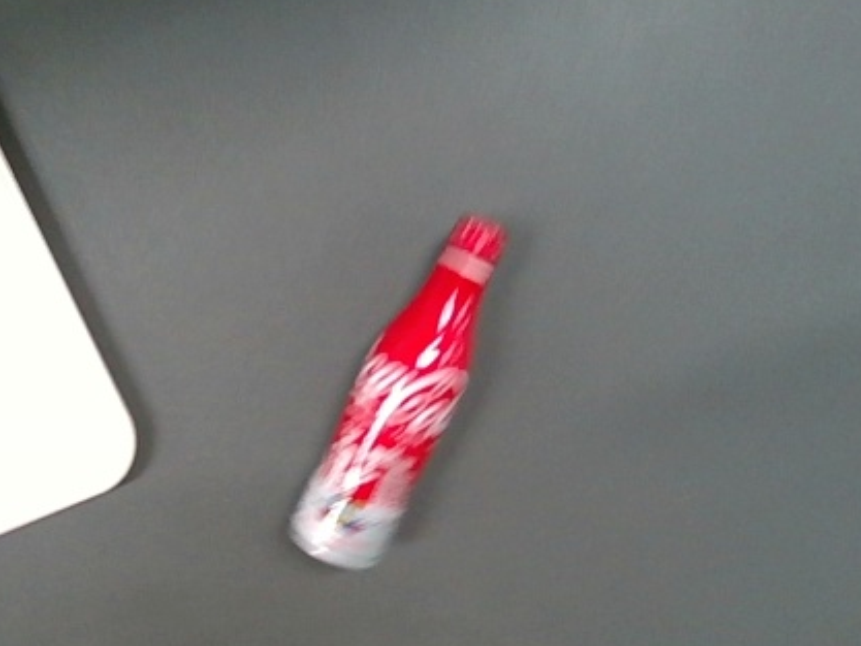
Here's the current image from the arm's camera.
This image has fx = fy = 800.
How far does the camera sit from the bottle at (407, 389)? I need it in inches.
15.6in
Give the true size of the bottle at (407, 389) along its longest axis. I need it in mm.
192mm
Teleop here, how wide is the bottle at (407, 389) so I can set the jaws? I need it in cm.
5.0cm
